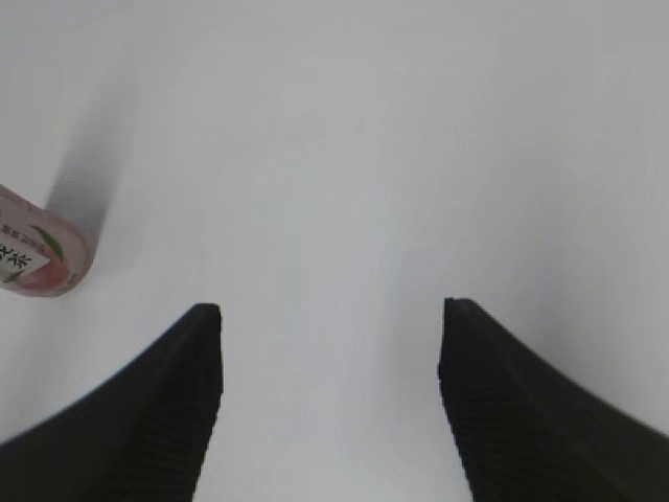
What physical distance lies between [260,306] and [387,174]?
0.132m

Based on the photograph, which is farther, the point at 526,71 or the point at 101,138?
the point at 101,138

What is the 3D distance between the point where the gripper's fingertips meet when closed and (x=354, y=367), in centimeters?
21.6

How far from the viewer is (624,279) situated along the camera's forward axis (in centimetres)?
31.4

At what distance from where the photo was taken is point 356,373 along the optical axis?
32.7 centimetres

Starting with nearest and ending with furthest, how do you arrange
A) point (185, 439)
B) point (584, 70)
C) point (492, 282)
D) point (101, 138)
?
point (185, 439) < point (492, 282) < point (584, 70) < point (101, 138)

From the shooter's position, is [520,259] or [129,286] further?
[129,286]

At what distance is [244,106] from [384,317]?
213mm

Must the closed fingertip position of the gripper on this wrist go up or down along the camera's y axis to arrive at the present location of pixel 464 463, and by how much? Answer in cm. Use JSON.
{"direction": "down", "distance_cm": 2.2}

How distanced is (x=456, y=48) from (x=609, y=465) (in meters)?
0.388

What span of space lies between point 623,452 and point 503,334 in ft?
0.118

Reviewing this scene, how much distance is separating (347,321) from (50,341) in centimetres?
22.2

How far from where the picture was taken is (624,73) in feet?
1.199

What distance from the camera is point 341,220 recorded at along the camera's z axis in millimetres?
369

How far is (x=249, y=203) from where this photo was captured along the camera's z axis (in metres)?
0.390

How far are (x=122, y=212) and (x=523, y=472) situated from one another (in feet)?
1.284

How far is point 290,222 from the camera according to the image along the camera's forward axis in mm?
377

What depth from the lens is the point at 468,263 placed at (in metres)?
0.338

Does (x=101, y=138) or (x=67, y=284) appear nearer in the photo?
(x=67, y=284)

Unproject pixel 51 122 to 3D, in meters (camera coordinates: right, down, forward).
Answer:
(-0.254, -0.097, 0.461)

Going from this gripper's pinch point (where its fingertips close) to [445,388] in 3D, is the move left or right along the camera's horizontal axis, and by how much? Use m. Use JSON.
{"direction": "right", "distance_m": 0.026}

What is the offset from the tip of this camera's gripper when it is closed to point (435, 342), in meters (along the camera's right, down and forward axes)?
(0.063, 0.044, 0.202)

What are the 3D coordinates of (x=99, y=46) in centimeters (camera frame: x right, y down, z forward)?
(-22.2, -17.4, 48.5)

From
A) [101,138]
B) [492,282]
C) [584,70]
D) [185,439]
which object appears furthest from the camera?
[101,138]

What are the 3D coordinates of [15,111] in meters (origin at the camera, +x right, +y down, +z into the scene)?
(-0.296, -0.111, 0.475)

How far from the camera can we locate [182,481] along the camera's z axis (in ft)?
0.307

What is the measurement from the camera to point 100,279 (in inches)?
15.40
